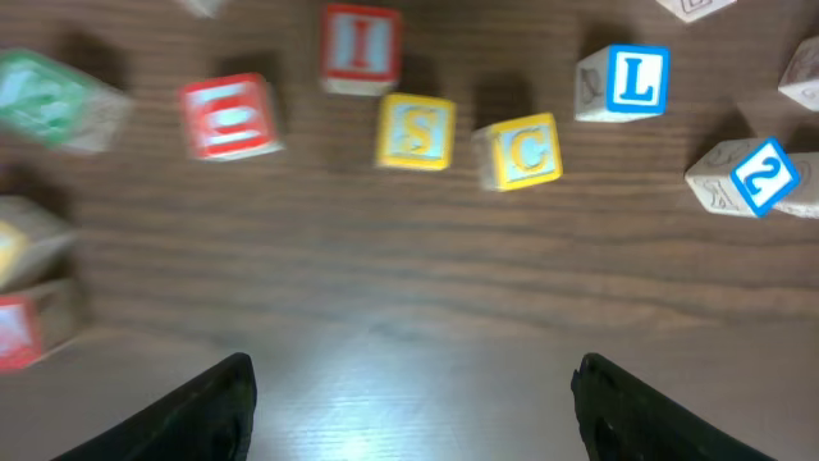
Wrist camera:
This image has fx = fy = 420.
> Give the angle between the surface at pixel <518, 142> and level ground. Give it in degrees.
1°.
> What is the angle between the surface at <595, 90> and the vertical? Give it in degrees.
1°.
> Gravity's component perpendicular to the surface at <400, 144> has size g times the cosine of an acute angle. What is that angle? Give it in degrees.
0°.
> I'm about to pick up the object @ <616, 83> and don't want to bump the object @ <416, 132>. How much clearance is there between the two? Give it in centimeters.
7.0 centimetres.
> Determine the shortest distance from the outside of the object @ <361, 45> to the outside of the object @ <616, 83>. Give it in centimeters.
9.2 centimetres.
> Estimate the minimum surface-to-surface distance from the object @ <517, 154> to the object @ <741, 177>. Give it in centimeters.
8.5 centimetres.
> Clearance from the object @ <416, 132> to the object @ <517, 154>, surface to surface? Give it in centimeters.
1.5 centimetres.
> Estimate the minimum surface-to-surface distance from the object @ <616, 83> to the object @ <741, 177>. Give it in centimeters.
4.6 centimetres.
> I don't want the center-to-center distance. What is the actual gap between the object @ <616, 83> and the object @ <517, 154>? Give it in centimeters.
2.4 centimetres.
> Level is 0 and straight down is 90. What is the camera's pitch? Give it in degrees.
80°.
